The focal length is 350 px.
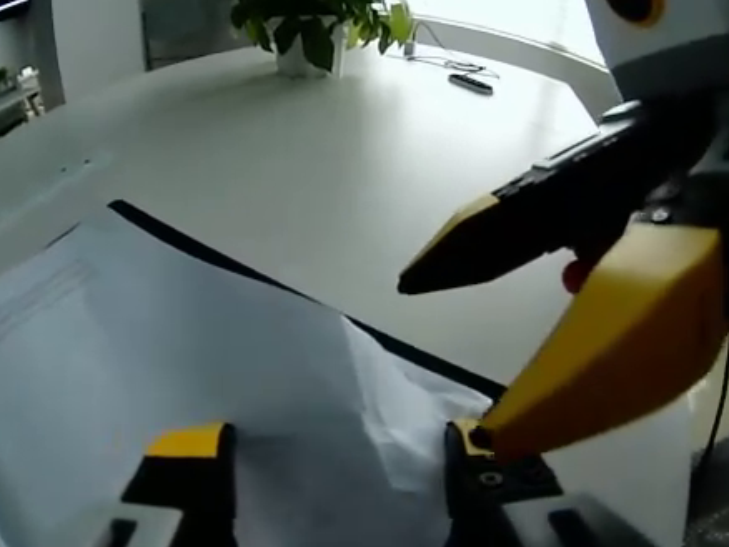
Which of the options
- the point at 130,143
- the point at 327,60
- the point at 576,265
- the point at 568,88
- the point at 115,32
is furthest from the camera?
the point at 115,32

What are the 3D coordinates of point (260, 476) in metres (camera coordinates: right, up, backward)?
(-0.035, -0.071, -0.104)

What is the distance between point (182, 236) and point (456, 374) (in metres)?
0.188

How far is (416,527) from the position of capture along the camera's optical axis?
0.094 metres

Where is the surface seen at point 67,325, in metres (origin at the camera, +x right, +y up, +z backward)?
(-0.158, -0.029, -0.136)

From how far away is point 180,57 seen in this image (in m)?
2.398

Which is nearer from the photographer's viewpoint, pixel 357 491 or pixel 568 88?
pixel 357 491

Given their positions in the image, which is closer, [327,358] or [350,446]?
[350,446]

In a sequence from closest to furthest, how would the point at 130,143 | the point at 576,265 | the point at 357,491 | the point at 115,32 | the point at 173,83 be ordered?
1. the point at 357,491
2. the point at 576,265
3. the point at 130,143
4. the point at 173,83
5. the point at 115,32

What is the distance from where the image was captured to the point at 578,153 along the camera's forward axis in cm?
11.0

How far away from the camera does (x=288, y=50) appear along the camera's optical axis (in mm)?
530

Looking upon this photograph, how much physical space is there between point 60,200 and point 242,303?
26.0 cm

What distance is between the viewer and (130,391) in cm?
11.9

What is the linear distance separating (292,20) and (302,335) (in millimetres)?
567

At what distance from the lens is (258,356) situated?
0.142 meters

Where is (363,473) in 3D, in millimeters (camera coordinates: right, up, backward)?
(1, -69, -107)

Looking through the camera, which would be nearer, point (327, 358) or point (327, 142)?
point (327, 358)

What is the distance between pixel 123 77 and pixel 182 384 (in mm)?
2945

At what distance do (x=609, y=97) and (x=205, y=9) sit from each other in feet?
9.821

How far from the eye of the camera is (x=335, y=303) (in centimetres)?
18.3

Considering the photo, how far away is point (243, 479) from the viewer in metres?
0.102

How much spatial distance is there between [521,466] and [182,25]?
11.198 feet

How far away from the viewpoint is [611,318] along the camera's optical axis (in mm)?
43
